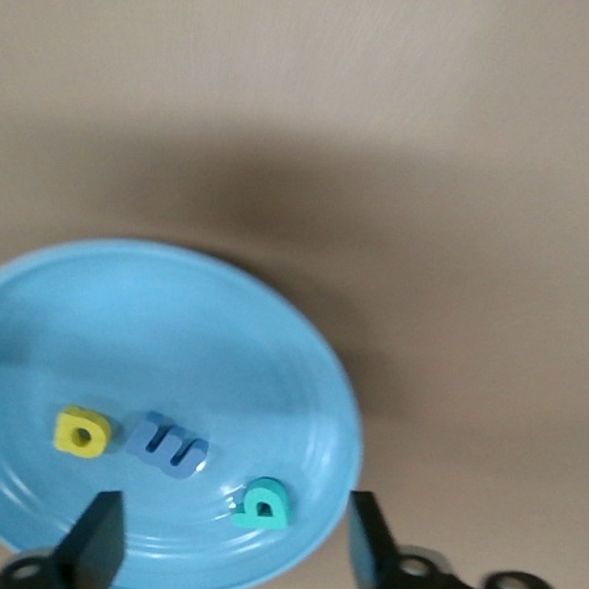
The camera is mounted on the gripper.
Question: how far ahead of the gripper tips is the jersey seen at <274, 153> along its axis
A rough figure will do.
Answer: no jersey in this image

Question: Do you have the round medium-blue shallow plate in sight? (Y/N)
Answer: Y

